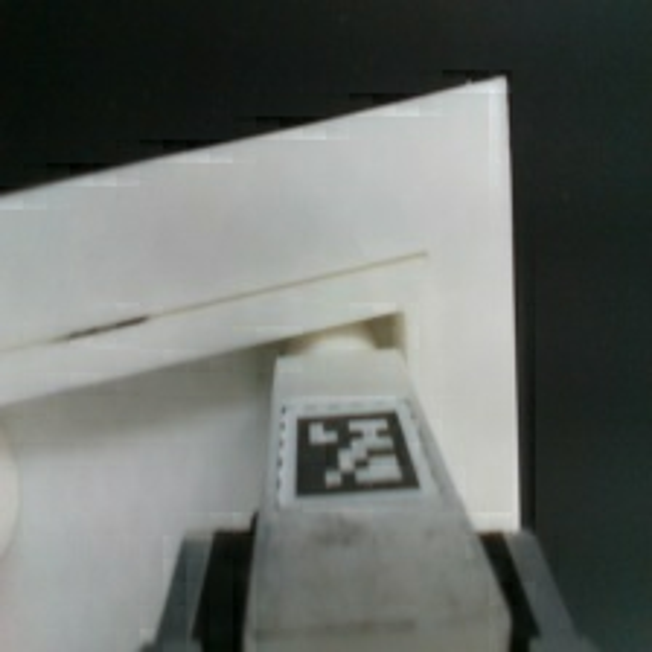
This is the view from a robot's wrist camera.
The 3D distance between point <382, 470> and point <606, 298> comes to 10 centimetres.
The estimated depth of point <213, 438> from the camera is 15 centimetres.
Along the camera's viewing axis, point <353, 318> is 11 centimetres out.
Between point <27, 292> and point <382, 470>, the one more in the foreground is point <382, 470>.
